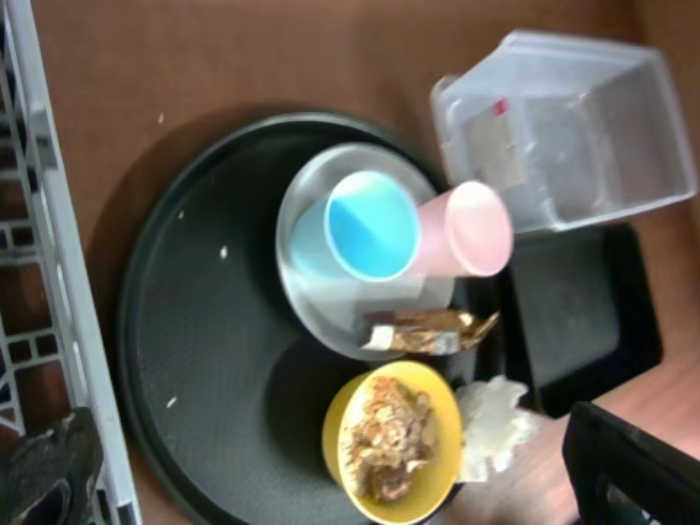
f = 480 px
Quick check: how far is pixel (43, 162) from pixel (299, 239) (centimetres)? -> It comes to 18.1 centimetres.
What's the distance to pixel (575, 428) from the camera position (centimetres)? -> About 9.3 centimetres.
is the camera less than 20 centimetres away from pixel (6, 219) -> No
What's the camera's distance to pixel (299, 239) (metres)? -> It's about 0.361 metres away.
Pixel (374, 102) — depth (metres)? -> Around 0.471 metres.
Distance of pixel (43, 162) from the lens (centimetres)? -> 21.8 centimetres from the camera.
